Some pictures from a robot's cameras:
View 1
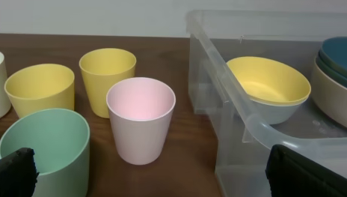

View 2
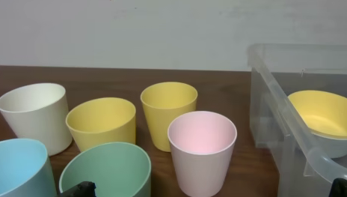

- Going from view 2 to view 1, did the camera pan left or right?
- right
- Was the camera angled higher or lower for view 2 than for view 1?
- higher
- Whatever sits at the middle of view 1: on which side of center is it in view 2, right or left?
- right
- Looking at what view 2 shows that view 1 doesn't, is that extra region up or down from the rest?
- up
